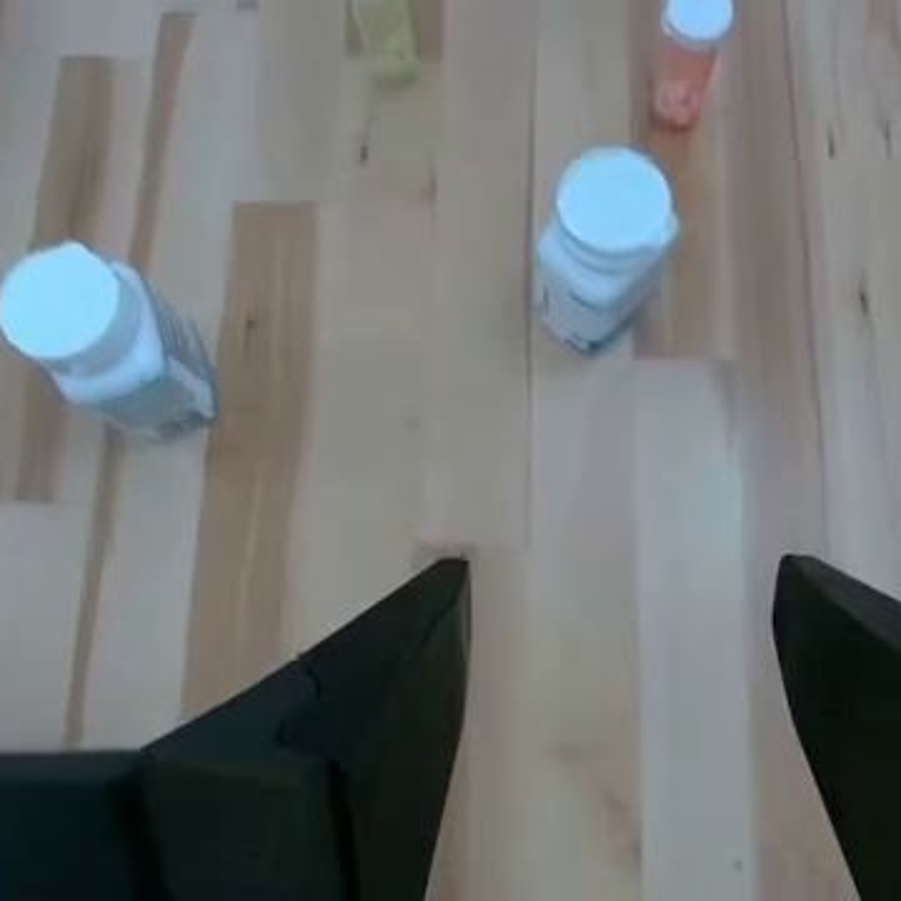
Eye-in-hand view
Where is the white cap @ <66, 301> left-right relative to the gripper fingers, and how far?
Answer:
left by 16.9 centimetres
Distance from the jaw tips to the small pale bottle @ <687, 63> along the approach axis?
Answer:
~27.1 centimetres
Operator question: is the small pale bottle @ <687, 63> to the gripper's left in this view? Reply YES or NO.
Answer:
NO
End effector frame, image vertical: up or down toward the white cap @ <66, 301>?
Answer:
up
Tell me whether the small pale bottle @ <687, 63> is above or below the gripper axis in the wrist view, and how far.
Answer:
up by 9.0 centimetres
